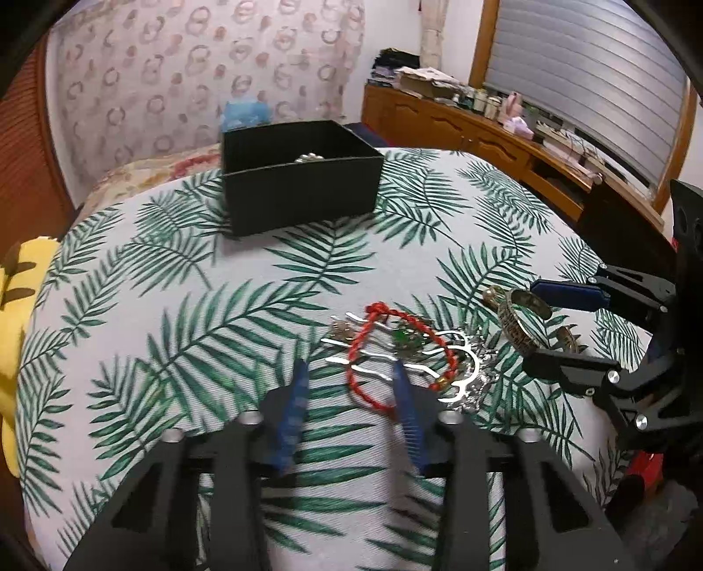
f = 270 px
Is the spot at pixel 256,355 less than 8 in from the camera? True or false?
True.
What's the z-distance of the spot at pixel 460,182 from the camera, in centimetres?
31.5 cm.
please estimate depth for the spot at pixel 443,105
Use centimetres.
125.8 cm.
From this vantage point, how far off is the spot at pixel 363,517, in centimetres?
9.2 cm.
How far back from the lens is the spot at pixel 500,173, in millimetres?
383 mm.
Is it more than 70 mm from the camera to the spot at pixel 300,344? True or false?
True.
